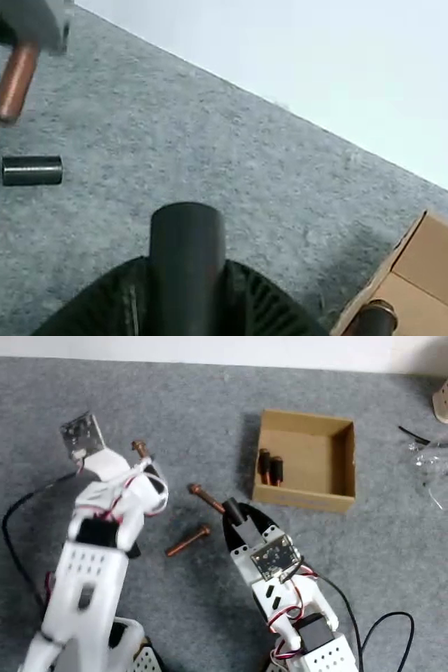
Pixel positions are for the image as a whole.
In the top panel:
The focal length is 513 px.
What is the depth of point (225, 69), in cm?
51.4
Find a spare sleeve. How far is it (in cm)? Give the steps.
Pixel: (33, 169)
Endpoints: (32, 156), (32, 185)
Span in the image = 185 - 156 = 29 px
Physical span ≈ 1.8 cm
Depth = focal length × physical span / span in the image = 513 × 1.8 / 29 = 31.8 cm
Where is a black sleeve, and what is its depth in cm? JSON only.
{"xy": [188, 243], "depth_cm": 12.8}
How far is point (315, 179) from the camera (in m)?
0.407
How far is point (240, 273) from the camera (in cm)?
12.6
